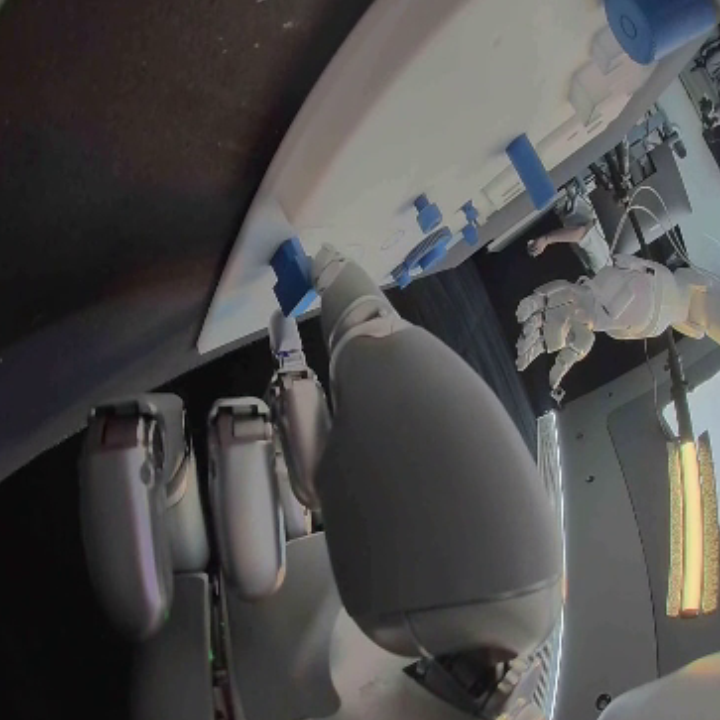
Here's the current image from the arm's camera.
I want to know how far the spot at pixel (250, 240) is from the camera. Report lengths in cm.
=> About 10.4 cm
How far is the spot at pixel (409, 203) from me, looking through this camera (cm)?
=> About 13.4 cm
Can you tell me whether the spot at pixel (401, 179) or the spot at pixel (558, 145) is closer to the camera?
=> The spot at pixel (401, 179)
